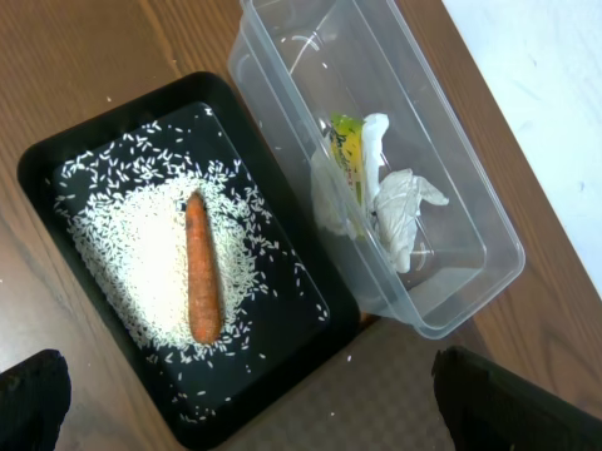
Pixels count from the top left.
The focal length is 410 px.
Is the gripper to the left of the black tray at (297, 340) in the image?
yep
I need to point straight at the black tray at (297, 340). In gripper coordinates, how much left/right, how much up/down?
right: 0.046 m, down: 0.194 m
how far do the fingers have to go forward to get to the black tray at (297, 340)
0.228 m
